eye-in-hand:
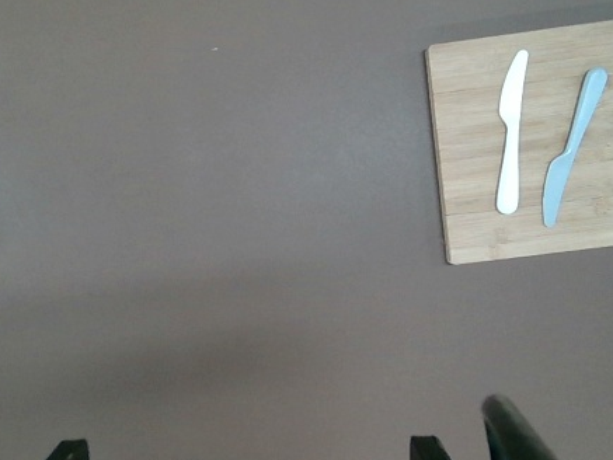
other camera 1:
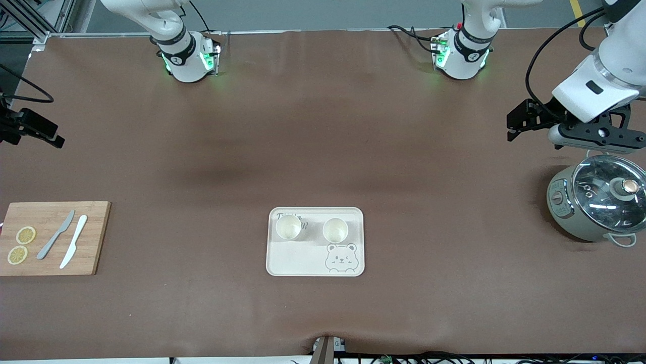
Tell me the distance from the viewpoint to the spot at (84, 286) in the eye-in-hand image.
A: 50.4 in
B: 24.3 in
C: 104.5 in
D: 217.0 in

B

